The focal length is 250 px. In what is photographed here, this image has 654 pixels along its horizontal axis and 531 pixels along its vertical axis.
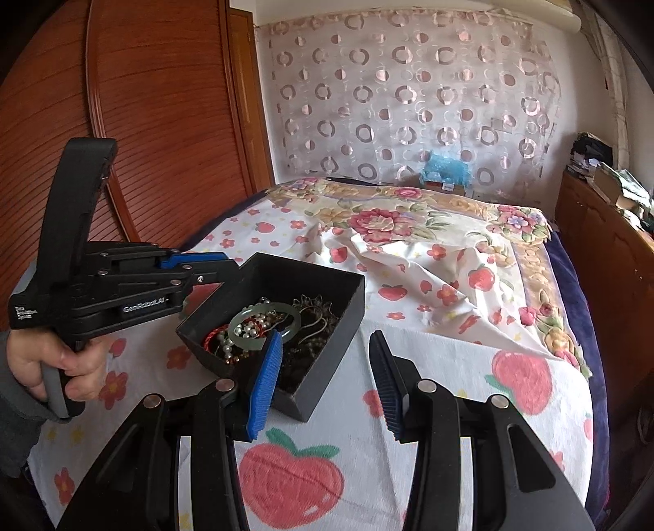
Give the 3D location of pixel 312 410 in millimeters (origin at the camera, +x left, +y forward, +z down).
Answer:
(10, 180, 108)

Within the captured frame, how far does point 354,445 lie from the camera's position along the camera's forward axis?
0.515 feet

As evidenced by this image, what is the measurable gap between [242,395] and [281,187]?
4.307ft

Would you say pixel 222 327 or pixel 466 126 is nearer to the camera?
pixel 222 327

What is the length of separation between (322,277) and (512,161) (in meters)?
1.88

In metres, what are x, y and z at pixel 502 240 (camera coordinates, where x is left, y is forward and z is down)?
(-0.704, 0.817, -0.139)

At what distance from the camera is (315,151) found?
1941 millimetres

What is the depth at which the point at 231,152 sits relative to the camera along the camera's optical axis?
3.524 feet

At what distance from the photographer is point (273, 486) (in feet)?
0.43

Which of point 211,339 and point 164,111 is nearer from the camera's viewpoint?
point 211,339

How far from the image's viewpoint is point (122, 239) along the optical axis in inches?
27.37

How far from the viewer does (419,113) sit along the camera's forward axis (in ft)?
4.72

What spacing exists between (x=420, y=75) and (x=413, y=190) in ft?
3.24

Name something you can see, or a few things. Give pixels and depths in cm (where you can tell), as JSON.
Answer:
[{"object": "pale green bangle", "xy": [295, 321]}, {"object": "black open box", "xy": [327, 347], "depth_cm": 17.2}, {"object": "pearl strand", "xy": [227, 347]}, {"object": "wooden wardrobe", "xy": [164, 123], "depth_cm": 69.1}]

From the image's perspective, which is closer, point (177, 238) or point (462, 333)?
point (462, 333)

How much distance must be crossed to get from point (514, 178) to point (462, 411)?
1994mm

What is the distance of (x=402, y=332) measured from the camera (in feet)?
0.78

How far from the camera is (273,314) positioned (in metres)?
0.25
